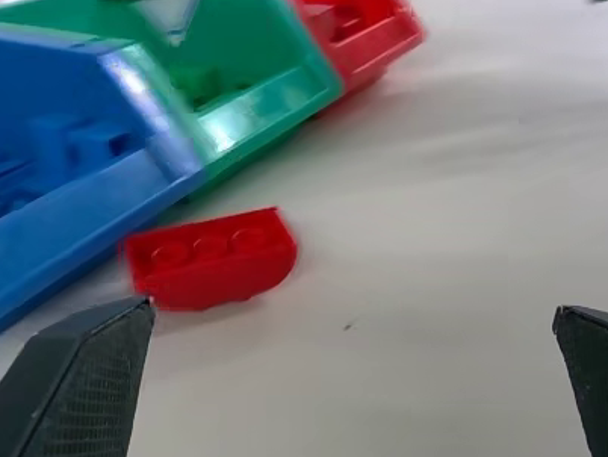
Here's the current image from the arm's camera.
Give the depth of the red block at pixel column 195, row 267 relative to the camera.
That's 21.1 centimetres.
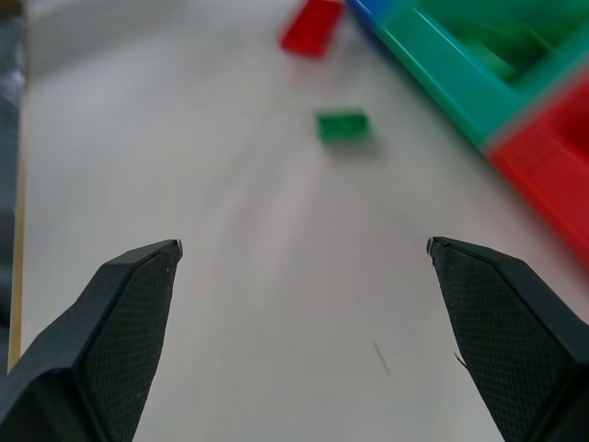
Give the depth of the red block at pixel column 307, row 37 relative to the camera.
That's 26.7 centimetres.
